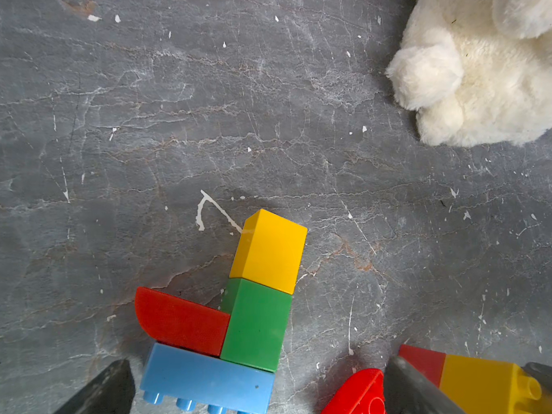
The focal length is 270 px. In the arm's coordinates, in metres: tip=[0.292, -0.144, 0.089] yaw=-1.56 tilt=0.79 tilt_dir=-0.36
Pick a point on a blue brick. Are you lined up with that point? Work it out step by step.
Blue brick: at (206, 381)
Where the gripper would land if lowered straight down: (227, 354)
Offset right in the picture ≈ -0.009 m
Offset up in the picture ≈ -0.011 m
Picture right, in the arm's axes = (cos(yaw), sin(yaw)) = (cos(-1.56), sin(-1.56)) = (0.011, -1.000)
Picture up, in the arm's axes = (-sin(yaw), cos(yaw)) = (1.000, 0.011)
Move = offset right * picture right + offset up * picture up = -0.009 * (0.011, -1.000) + (-0.011) * (1.000, 0.011) = (-0.011, 0.009) m
New position = tip + move = (0.292, -0.144) + (-0.011, 0.009) = (0.281, -0.135) m
Length of the move = sqrt((-0.011)^2 + 0.009^2) = 0.014 m
Lined up (within 0.02 m)? 0.014 < 0.02, so yes
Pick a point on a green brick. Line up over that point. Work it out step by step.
Green brick: at (254, 340)
Where the gripper would land if lowered straight down: (227, 354)
Offset right in the picture ≈ 0.014 m
Offset up in the picture ≈ 0.005 m
Picture right, in the arm's axes = (cos(yaw), sin(yaw)) = (cos(-1.56), sin(-1.56)) = (0.011, -1.000)
Picture up, in the arm's axes = (-sin(yaw), cos(yaw)) = (1.000, 0.011)
Move = offset right * picture right + offset up * picture up = 0.014 * (0.011, -1.000) + 0.005 * (1.000, 0.011) = (0.005, -0.014) m
New position = tip + move = (0.292, -0.144) + (0.005, -0.014) = (0.297, -0.158) m
Length of the move = sqrt(0.005^2 + (-0.014)^2) = 0.015 m
Already lined up (within 0.02 m)? 0.015 < 0.02, so yes
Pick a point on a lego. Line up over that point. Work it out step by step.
Lego: at (248, 312)
Where the gripper would land if lowered straight down: (227, 354)
Offset right in the picture ≈ 0.011 m
Offset up in the picture ≈ 0.019 m
Picture right, in the arm's axes = (cos(yaw), sin(yaw)) = (cos(-1.56), sin(-1.56)) = (0.011, -1.000)
Picture up, in the arm's axes = (-sin(yaw), cos(yaw)) = (1.000, 0.011)
Move = offset right * picture right + offset up * picture up = 0.011 * (0.011, -1.000) + 0.019 * (1.000, 0.011) = (0.019, -0.011) m
New position = tip + move = (0.292, -0.144) + (0.019, -0.011) = (0.311, -0.155) m
Length of the move = sqrt(0.019^2 + (-0.011)^2) = 0.022 m
Already lined up (within 0.02 m)? 0.022 >= 0.02, so no
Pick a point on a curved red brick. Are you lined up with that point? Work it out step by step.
Curved red brick: at (181, 322)
Where the gripper would land if lowered straight down: (227, 354)
Offset right in the picture ≈ -0.023 m
Offset up in the picture ≈ 0.015 m
Picture right, in the arm's axes = (cos(yaw), sin(yaw)) = (cos(-1.56), sin(-1.56)) = (0.011, -1.000)
Picture up, in the arm's axes = (-sin(yaw), cos(yaw)) = (1.000, 0.011)
Move = offset right * picture right + offset up * picture up = -0.023 * (0.011, -1.000) + 0.015 * (1.000, 0.011) = (0.015, 0.023) m
New position = tip + move = (0.292, -0.144) + (0.015, 0.023) = (0.307, -0.121) m
Length of the move = sqrt(0.015^2 + 0.023^2) = 0.027 m
Lined up (within 0.02 m)? 0.027 >= 0.02, so no
